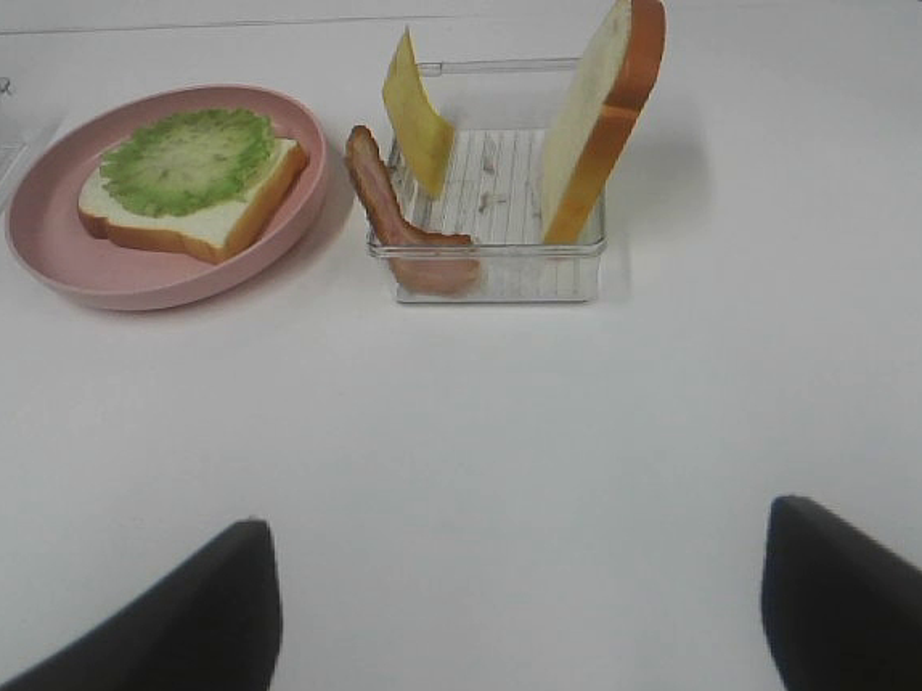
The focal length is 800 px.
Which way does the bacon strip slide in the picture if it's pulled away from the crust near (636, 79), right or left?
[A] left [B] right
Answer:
[A] left
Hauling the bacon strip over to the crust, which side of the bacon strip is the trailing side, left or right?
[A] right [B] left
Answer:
[B] left
